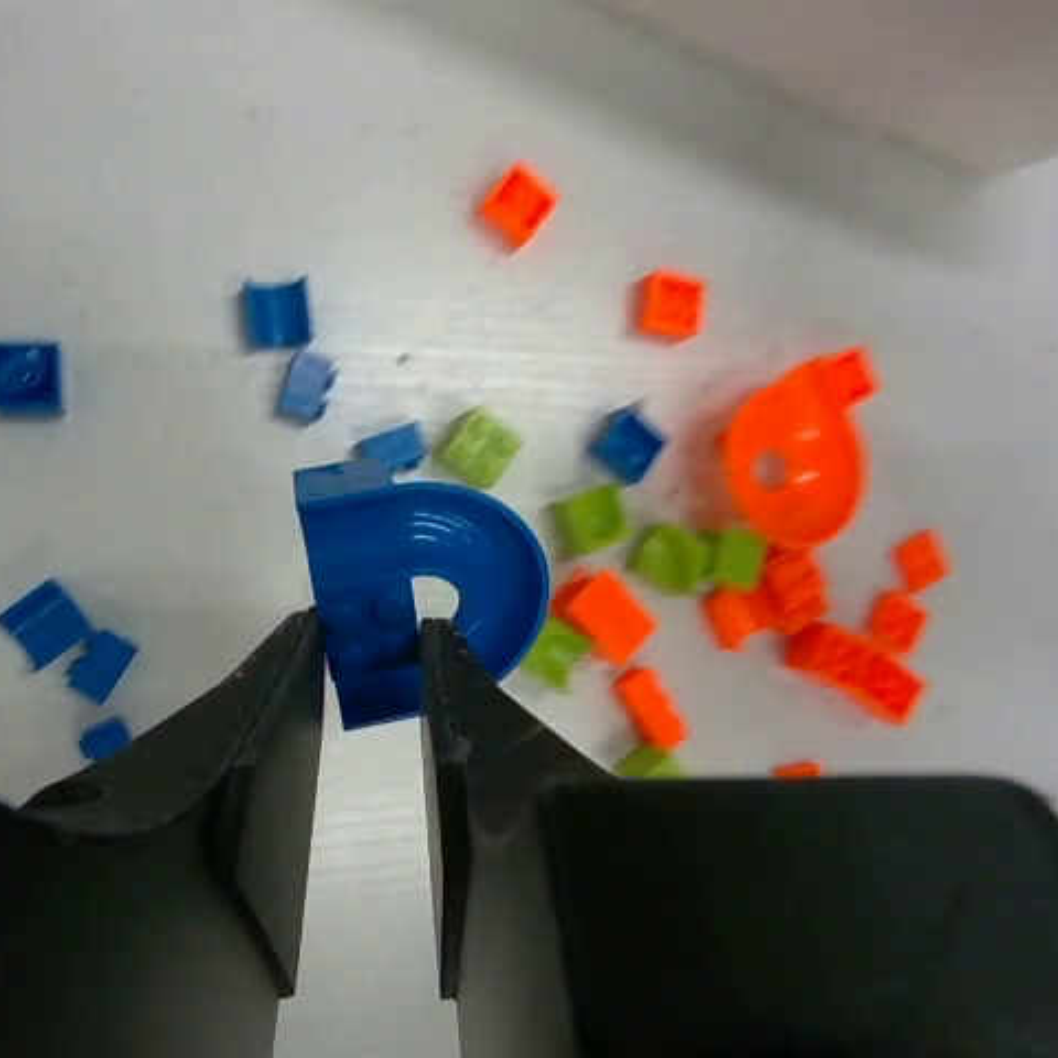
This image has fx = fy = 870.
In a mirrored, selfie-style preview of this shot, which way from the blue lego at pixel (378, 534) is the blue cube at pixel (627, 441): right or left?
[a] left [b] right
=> a
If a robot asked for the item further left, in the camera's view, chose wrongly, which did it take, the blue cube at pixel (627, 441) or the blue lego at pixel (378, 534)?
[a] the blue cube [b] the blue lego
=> a
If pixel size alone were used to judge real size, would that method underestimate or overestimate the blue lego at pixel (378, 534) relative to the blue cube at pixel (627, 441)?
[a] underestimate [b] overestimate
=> b
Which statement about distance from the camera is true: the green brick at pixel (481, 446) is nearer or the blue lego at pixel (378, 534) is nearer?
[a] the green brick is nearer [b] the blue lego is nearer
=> b
